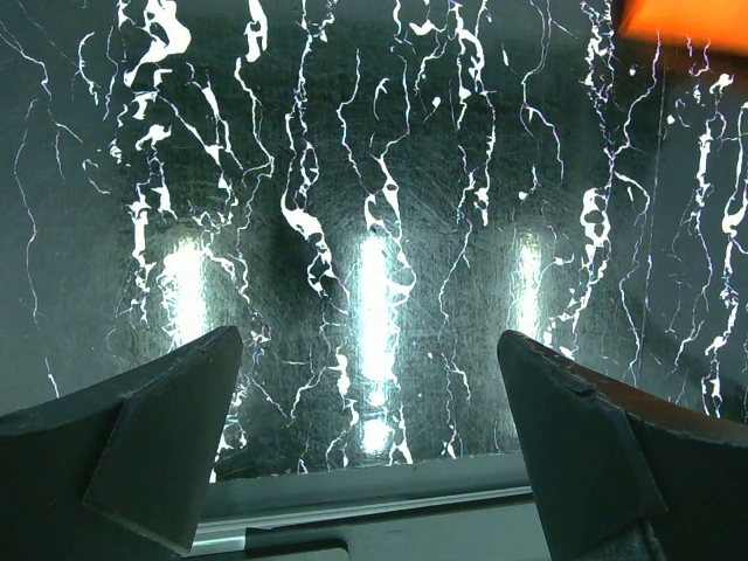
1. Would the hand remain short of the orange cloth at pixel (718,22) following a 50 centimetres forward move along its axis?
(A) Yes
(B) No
(B) No
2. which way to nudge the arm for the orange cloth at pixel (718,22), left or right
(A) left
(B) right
(B) right
